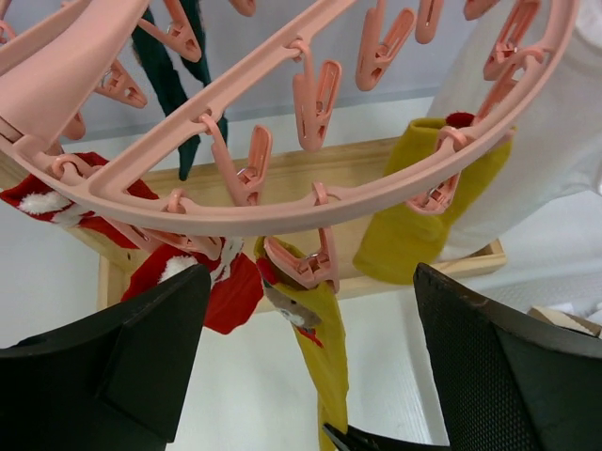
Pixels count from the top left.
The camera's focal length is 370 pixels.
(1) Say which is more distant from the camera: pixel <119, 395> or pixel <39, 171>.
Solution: pixel <39, 171>
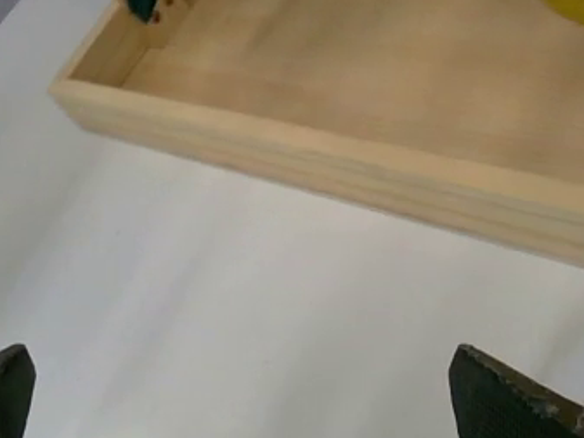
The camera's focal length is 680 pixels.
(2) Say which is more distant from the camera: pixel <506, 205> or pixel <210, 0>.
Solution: pixel <210, 0>
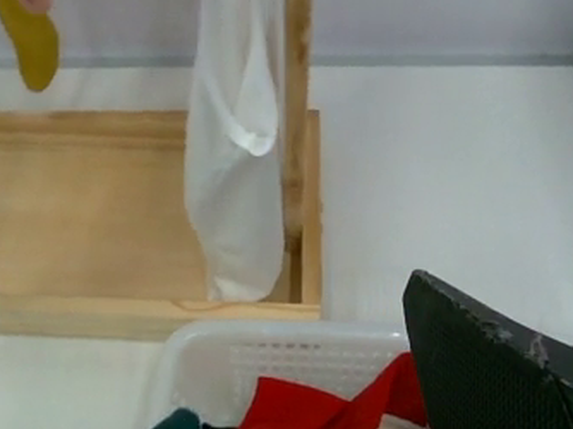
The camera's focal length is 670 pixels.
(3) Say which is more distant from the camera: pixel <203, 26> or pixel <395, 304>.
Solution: pixel <395, 304>
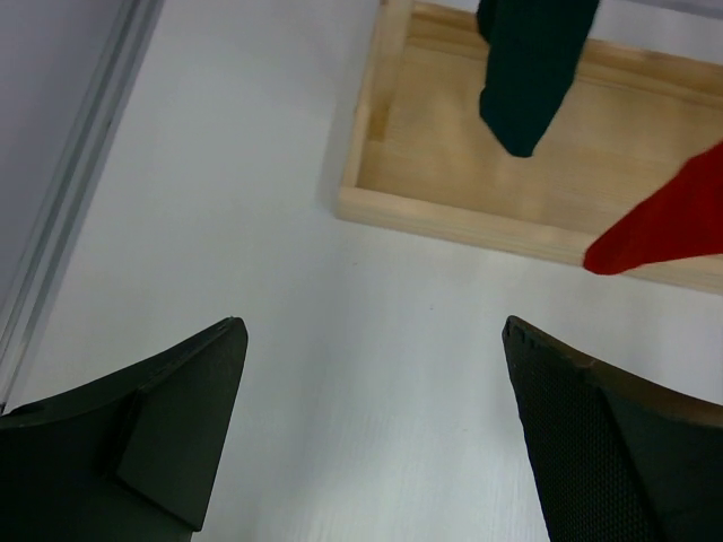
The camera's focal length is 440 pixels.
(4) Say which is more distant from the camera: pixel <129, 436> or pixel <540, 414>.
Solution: pixel <540, 414>
